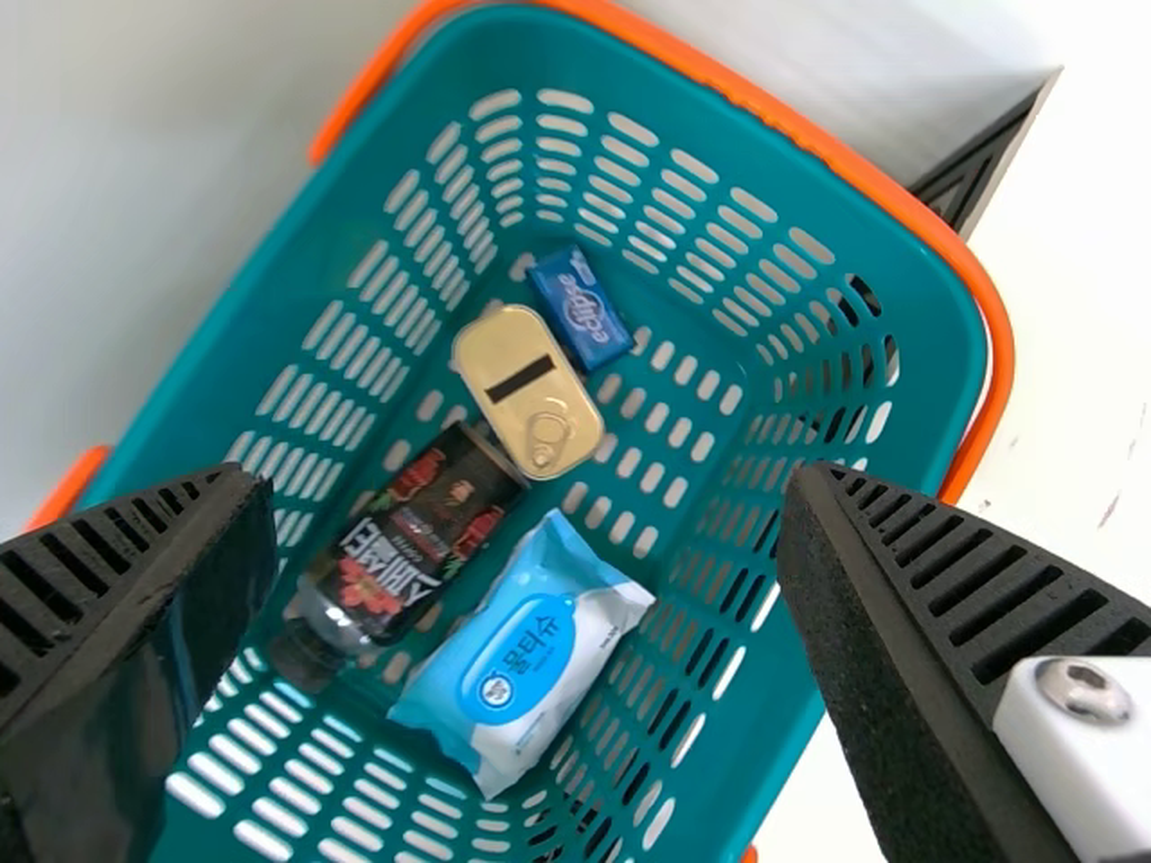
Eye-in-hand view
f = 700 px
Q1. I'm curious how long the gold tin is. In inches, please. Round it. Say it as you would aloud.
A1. Four inches.

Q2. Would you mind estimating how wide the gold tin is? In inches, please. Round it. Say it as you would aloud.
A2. Two inches.

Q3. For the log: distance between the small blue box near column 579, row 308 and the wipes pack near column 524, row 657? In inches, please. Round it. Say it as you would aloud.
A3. Eight inches.

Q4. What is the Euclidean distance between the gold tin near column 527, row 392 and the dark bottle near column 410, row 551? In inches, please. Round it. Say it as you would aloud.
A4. Four inches.

